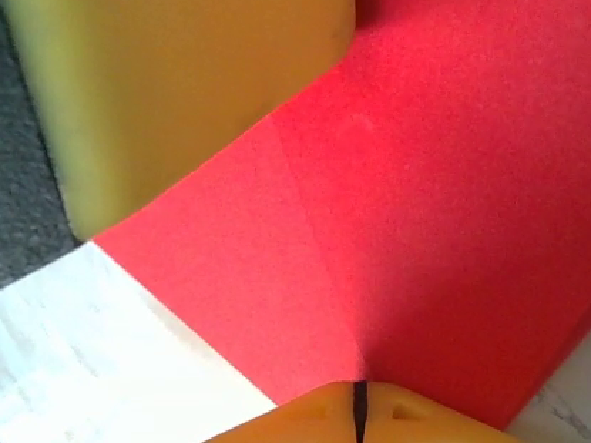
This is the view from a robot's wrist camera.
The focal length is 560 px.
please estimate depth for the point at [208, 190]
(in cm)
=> 10.4 cm
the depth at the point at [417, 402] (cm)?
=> 8.1 cm
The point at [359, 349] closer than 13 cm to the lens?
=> yep
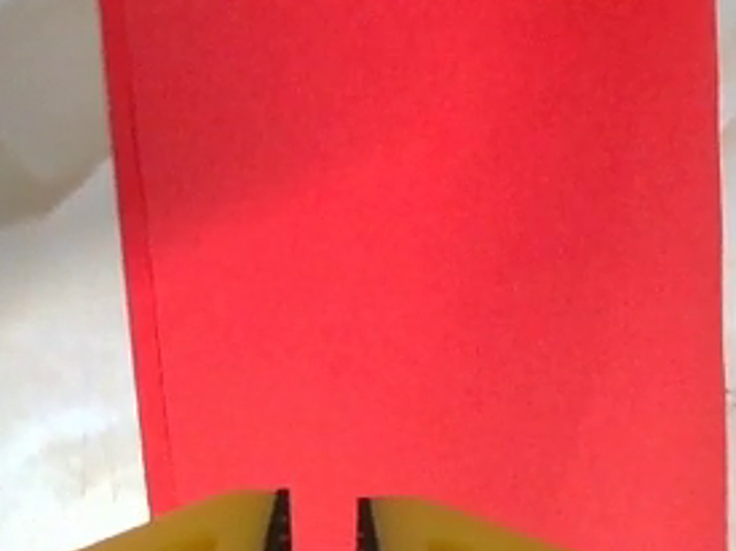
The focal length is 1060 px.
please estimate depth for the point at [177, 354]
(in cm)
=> 14.0 cm
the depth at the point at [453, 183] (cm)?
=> 15.5 cm
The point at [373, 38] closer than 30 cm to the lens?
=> yep
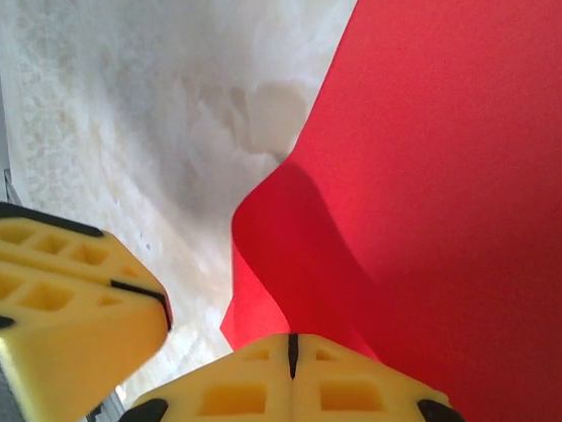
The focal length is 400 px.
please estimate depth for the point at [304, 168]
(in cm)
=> 12.2 cm
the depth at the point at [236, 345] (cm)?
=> 17.2 cm
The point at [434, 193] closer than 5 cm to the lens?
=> nope
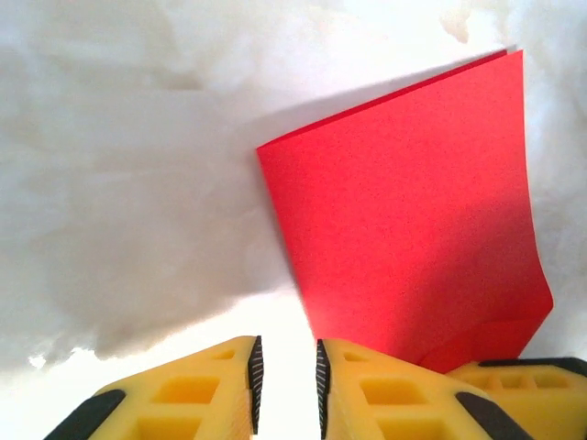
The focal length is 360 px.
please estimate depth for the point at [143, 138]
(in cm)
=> 8.9 cm
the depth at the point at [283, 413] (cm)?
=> 12.3 cm
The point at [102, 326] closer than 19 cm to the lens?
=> yep
